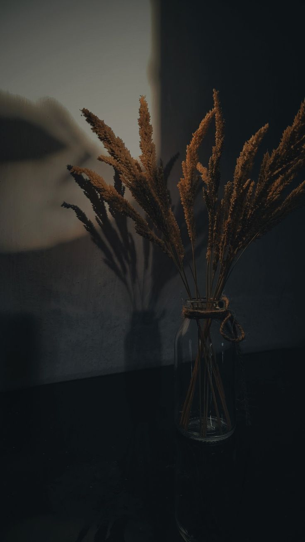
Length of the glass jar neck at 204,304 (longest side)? Approx. 5.7 cm.
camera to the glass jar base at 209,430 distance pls Approx. 82.0 cm.
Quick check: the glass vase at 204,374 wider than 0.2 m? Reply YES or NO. NO.
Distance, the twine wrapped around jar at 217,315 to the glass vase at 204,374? Approx. 8.7 cm.
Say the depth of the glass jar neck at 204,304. Approx. 83.7 cm.
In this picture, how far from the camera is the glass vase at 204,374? Approx. 82.4 cm.
